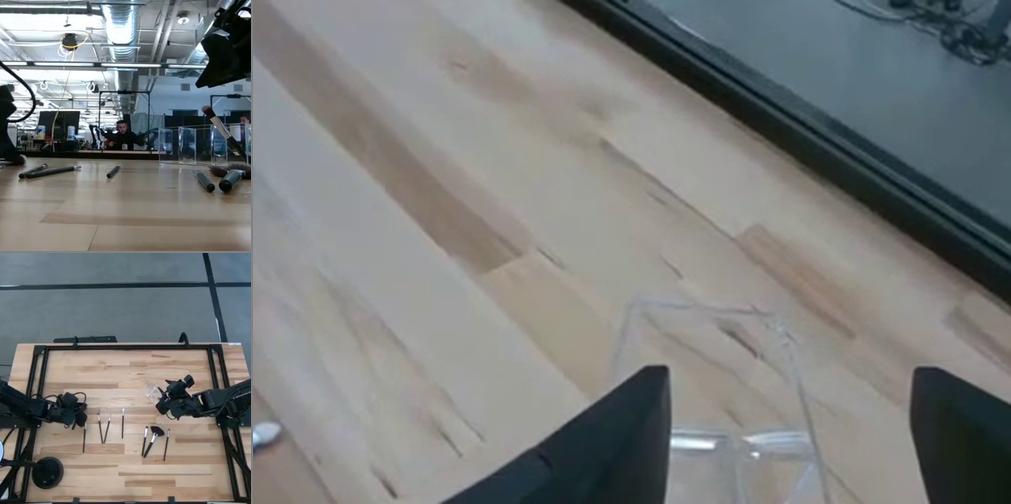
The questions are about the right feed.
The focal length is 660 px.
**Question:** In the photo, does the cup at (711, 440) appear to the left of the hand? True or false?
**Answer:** true

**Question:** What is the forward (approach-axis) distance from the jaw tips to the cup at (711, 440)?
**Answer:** About 146 mm.

